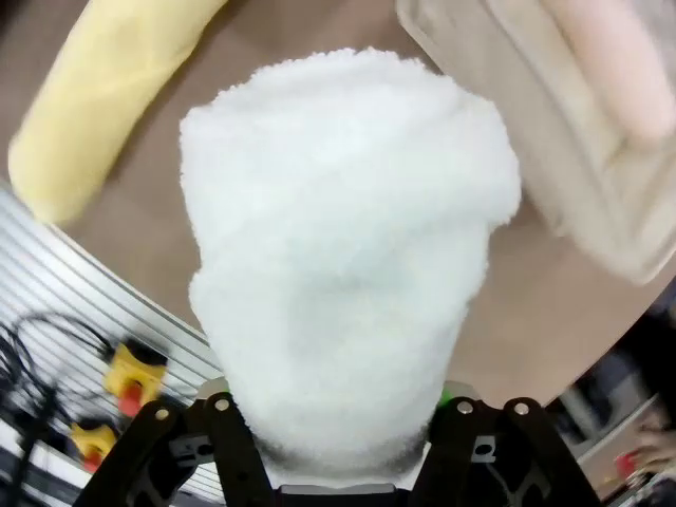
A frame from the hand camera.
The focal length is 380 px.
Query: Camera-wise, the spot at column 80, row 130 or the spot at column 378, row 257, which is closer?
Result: The spot at column 378, row 257
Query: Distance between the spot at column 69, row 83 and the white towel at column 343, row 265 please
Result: About 21.2cm
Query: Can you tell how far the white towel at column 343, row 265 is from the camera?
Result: About 7.2cm
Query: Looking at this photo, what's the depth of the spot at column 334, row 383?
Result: About 8.4cm
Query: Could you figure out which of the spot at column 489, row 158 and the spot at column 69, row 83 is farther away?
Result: The spot at column 69, row 83
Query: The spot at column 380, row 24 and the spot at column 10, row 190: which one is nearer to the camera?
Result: The spot at column 380, row 24
